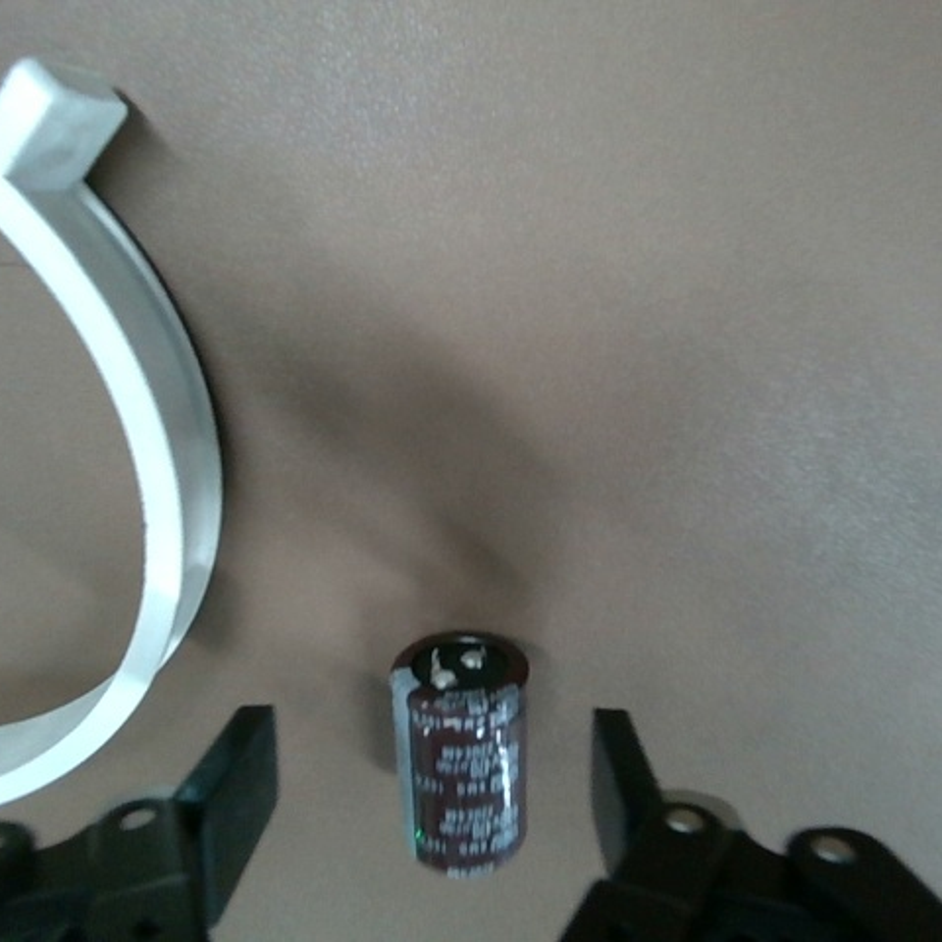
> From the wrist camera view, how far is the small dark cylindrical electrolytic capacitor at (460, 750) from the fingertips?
1.0 centimeters in a straight line.
